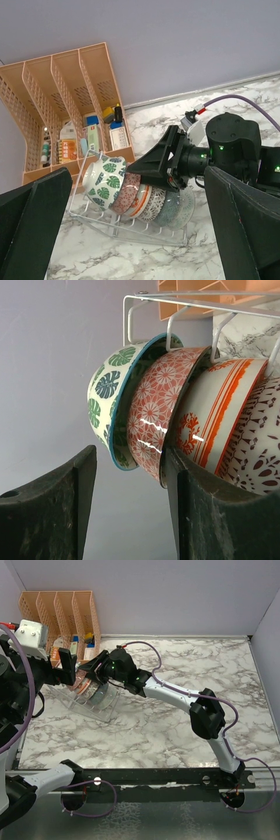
> Does the bowls seen at (143, 197) sit beyond the 20 cm mark from the camera?
yep
> Find the distance between the point at (79, 159) and the camera. In centimetres, please.
66.7 cm
> Of the point at (210, 148) and the orange slotted organizer seen at (53, 97), which has the smaller depth?
the point at (210, 148)
> the camera and the point at (180, 195) less than 100 cm apart?
yep
> Let me check the distance from the bowls seen at (143, 197) to the orange slotted organizer seen at (53, 97). In centimetres, please.
51.5 cm
> What depth would a depth sensor at the camera report for the point at (169, 31)? In centimetres, please.
69.6 cm
